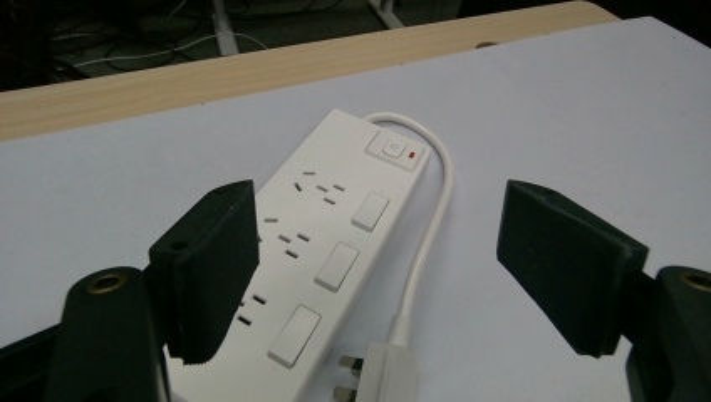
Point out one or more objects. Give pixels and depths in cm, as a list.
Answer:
- white power strip (331, 243): 21.7 cm
- plug (386, 369): 16.7 cm

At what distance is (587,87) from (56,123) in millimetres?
518

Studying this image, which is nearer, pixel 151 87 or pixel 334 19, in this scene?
pixel 151 87

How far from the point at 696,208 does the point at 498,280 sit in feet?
0.64

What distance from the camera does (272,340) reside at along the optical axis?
182 mm

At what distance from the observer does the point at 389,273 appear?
0.24m

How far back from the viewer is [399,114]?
0.32m

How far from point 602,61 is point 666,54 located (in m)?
0.10

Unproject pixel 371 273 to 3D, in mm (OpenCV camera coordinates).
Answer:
(10, 45, 227)

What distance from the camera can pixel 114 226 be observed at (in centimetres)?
24.0

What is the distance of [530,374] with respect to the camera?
20.5cm

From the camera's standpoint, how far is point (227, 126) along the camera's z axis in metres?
0.30

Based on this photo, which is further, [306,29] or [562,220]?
[306,29]

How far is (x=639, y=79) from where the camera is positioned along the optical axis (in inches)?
15.67

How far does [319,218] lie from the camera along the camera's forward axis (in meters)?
0.23

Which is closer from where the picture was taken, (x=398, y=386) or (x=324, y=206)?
(x=398, y=386)

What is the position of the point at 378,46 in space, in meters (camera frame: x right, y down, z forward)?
(0.027, -0.188, 0.438)

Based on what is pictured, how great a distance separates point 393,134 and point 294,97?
0.11m
